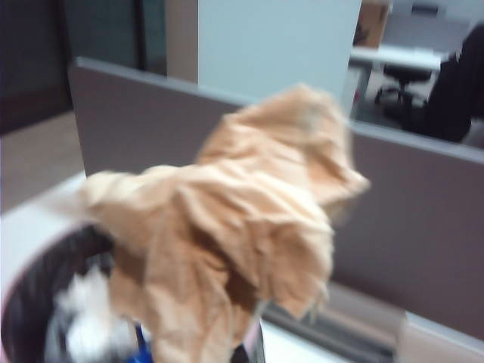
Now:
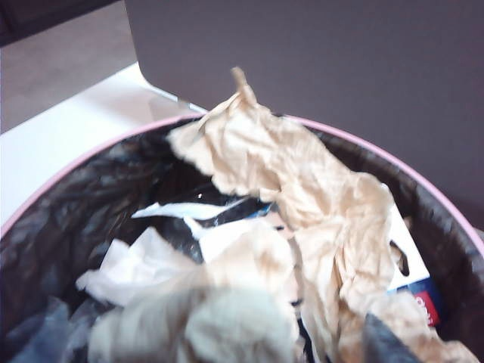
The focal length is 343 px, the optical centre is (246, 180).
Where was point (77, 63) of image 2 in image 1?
[23, 172]
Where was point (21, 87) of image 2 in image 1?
out of view
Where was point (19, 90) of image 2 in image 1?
out of view
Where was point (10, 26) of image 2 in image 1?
out of view
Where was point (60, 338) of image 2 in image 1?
on the gripper
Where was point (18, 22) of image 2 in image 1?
out of view
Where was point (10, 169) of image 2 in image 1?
out of view
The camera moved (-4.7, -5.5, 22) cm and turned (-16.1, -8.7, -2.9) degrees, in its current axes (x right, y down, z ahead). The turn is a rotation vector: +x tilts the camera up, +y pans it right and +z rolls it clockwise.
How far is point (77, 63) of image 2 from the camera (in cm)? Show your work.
Match in image 1: (23, 172)
Lens distortion: small
Without the rotation = (23, 172) rotated by (16.1, 8.7, 2.9) degrees = (85, 67)
Shift in x = 85 - 77 = 8 px, too small to triangulate
Depth ≈ 224.0 cm
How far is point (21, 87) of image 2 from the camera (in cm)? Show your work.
Match in image 1: out of view, so can't triangulate
Depth ≈ 203.0 cm
